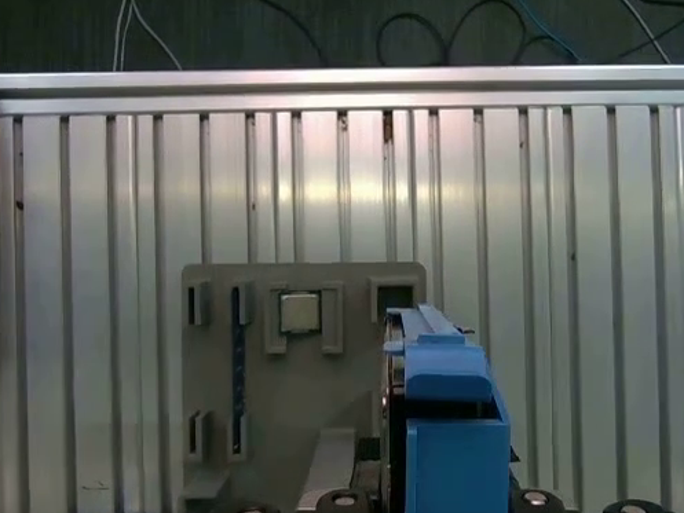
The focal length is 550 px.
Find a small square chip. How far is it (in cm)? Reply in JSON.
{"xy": [300, 314], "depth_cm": 45.8}
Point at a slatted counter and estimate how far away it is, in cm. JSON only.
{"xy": [644, 260], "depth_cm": 48.7}
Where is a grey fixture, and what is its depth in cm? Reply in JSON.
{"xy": [303, 373], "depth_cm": 46.4}
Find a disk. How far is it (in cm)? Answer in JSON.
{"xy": [438, 440], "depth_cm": 10.7}
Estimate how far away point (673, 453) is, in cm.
48.5
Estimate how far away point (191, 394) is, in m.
0.460
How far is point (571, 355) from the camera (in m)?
0.484
